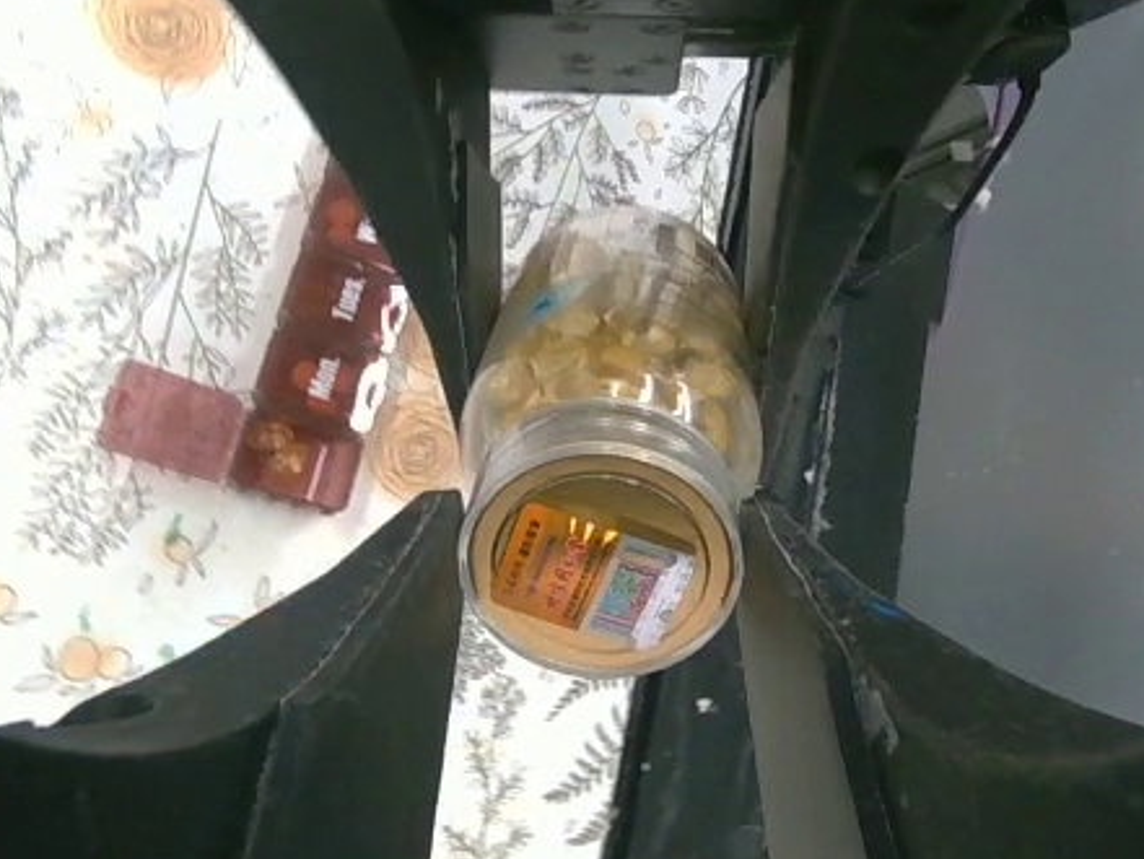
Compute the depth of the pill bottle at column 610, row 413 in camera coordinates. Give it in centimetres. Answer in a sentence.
From the lens, the pill bottle at column 610, row 413 is about 14.0 cm away.
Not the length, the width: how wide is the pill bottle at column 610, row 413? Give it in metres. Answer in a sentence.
The width across the pill bottle at column 610, row 413 works out to 0.048 m.
